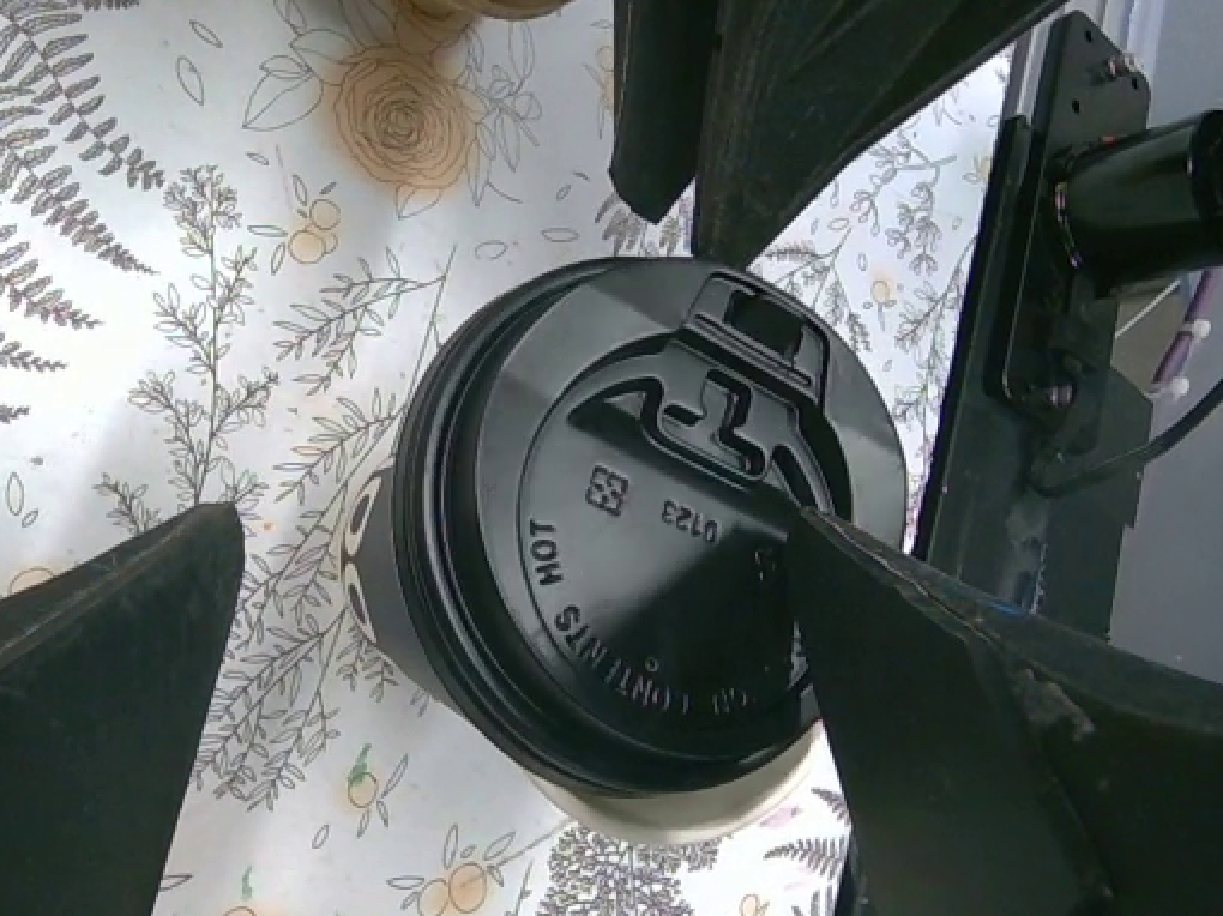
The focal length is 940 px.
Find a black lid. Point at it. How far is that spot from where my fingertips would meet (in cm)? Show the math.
Where the fingertips would meet: pixel (514, 530), depth ≈ 14.9 cm
Black lid: pixel (646, 420), depth ≈ 14.5 cm
Forward = object depth - fingertip depth = 14.5 - 14.9 = -0.4 cm
Right of the fingertips ≈ 2.0 cm
Down from the fingertips ≈ -1.7 cm
Straight-line distance = √(forward² + right² + down²) = √((-0.4)² + 2.0² + (-1.7)²) = 2.7 cm
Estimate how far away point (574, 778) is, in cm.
13.6
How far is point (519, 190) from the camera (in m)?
0.279
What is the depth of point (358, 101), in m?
0.256
